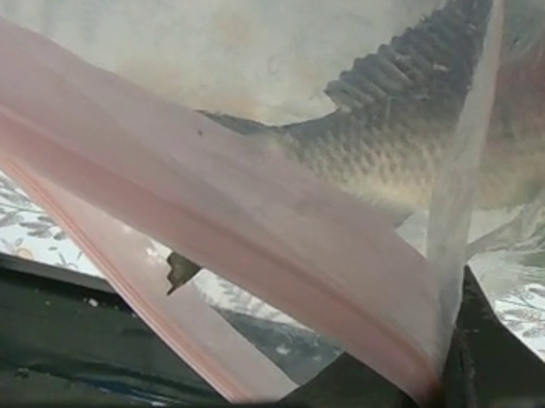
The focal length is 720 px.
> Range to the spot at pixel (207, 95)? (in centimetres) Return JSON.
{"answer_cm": 35}
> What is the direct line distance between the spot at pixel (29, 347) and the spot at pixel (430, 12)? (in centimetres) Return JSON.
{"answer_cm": 32}
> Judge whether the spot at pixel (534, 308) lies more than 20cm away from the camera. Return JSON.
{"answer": true}
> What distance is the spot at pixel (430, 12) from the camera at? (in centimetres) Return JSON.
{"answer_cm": 29}
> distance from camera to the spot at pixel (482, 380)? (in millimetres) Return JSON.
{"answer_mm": 80}
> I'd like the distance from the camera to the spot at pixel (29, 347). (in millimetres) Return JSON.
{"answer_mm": 478}
